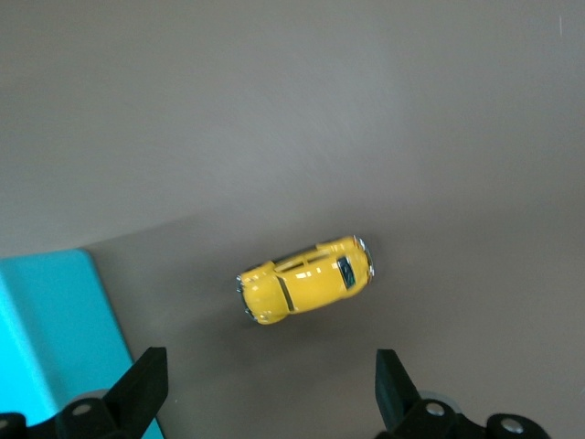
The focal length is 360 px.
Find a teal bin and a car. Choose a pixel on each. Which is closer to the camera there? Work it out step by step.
Teal bin: pixel (51, 328), depth: about 23.1 cm
Car: pixel (304, 280), depth: about 26.5 cm
Comparison: 23.1 < 26.5
Answer: teal bin
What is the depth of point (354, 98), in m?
0.283
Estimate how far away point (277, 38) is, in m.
0.277
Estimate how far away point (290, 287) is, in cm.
26.6
